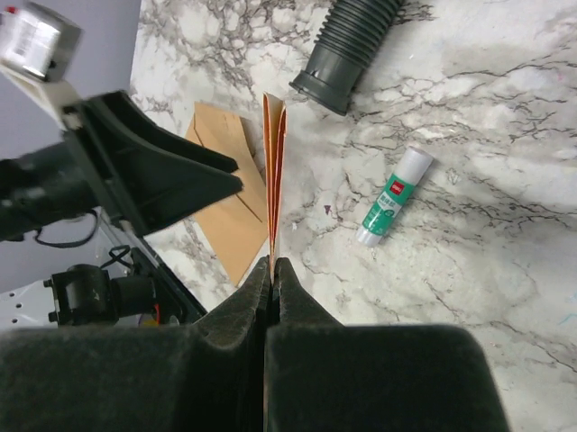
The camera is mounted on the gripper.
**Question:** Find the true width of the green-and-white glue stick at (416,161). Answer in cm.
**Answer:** The green-and-white glue stick at (416,161): about 1.8 cm.

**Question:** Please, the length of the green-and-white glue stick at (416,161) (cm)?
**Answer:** It comes to about 8.3 cm.

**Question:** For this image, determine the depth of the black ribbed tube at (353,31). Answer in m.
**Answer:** Its depth is about 0.261 m.

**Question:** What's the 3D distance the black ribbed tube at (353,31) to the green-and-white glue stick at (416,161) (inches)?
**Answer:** Approximately 4.3 in.

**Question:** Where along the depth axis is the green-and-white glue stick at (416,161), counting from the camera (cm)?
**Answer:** The green-and-white glue stick at (416,161) sits about 25.0 cm away.

